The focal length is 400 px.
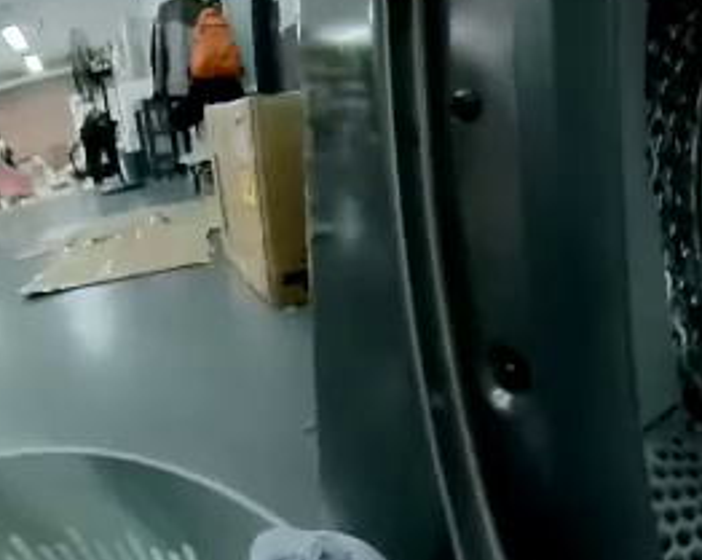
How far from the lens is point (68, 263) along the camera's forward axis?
4.676ft

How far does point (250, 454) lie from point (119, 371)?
0.390 meters

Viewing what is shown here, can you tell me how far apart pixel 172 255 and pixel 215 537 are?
1.373m

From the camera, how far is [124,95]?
140.61 inches

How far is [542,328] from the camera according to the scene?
0.314 ft

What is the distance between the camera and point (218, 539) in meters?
0.148

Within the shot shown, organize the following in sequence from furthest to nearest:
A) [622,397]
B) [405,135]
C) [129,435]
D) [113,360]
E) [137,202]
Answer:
[137,202] > [113,360] > [129,435] > [405,135] > [622,397]

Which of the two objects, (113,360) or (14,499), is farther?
(113,360)

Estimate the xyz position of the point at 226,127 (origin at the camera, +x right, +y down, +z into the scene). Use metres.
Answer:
(-0.290, -0.382, 0.989)

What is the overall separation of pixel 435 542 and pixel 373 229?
10.9cm

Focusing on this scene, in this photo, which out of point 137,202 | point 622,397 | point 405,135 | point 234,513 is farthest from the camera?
point 137,202

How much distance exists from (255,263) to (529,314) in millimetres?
960

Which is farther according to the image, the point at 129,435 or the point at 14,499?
the point at 129,435

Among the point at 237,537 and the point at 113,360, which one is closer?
the point at 237,537

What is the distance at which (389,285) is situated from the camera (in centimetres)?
13.0

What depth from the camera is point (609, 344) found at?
8.4 cm

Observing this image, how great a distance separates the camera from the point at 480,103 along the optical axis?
0.330 ft

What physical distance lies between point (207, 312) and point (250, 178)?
33.1 centimetres

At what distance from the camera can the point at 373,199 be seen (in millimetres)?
130

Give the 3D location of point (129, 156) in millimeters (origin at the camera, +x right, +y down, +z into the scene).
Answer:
(-2090, -1317, 3772)

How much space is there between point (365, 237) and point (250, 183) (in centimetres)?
83.5

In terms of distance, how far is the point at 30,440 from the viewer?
0.532m

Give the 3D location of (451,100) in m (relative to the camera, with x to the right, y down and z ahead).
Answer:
(0.026, -0.047, 0.107)
